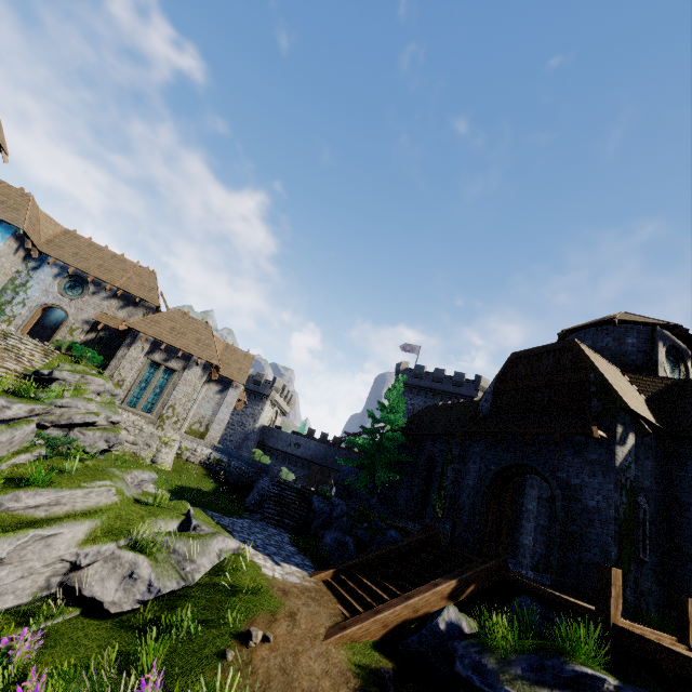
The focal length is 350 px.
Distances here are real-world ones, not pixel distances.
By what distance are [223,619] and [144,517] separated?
3542 mm

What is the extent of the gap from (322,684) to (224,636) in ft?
7.25

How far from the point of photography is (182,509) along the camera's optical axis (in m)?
12.4

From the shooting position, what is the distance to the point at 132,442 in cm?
2284

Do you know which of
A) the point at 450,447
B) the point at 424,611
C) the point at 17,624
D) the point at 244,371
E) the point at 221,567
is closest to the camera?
the point at 17,624

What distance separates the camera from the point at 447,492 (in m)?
20.1

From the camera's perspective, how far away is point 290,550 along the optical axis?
13055 mm

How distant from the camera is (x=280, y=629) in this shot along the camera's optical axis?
7.55m

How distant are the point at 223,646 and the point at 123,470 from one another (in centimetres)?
658

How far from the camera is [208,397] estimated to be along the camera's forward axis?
28594mm

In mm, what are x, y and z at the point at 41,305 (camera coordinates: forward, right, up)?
(25047, -22033, 2935)

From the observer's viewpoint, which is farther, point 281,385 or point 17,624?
point 281,385

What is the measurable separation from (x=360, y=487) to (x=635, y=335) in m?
17.2

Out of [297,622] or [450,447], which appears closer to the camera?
[297,622]

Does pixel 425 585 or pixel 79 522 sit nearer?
pixel 79 522

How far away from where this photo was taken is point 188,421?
27.4 m

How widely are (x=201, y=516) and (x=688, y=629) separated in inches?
510

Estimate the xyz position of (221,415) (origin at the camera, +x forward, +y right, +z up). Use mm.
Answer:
(28516, -10292, -5748)

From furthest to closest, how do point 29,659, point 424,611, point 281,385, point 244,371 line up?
1. point 281,385
2. point 244,371
3. point 424,611
4. point 29,659

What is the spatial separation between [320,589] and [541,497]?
55.0ft

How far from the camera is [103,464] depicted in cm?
1145

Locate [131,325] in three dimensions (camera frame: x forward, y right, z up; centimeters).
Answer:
(2430, -1507, 140)

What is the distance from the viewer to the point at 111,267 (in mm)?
28062
